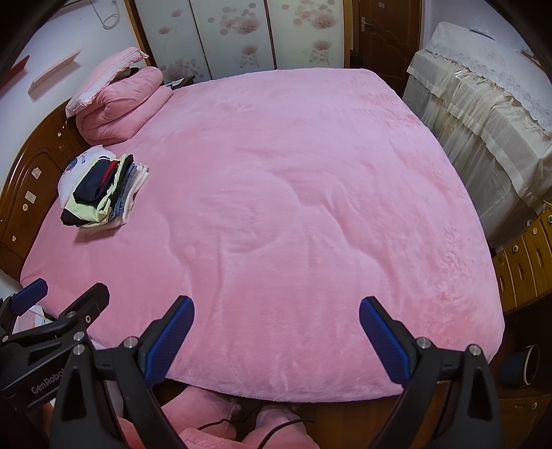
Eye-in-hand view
I wonder if the pink bed cover @ (294, 207) is further away from the camera than the spot at (168, 298). Reply YES or NO.

YES

Depth estimate for the spot at (319, 352), please. Give it in inches. Roughly is fine. Just the number.

14

Is the spot at (191, 185) nearer to the camera than the spot at (348, 369), or the other way round?

spot at (348, 369)

Depth estimate for the spot at (118, 307), please. Give it in inches. Roughly is fine. Just the number.

17

If I'm looking through this camera, how far away is the spot at (327, 268)? Give it in inches. Roughly is fine. Just the number.

17

I'm checking: the spot at (186, 231) further than 30 in from the camera? Reply YES or NO.

NO

How far is the pink bed cover @ (294, 207) away from the spot at (186, 231)? Give it in inches. Roughly is fine. Just the number.

12

How far is the spot at (348, 369) from the spot at (168, 298)? Give it in inches. Roughly is fine. Just the number.

17

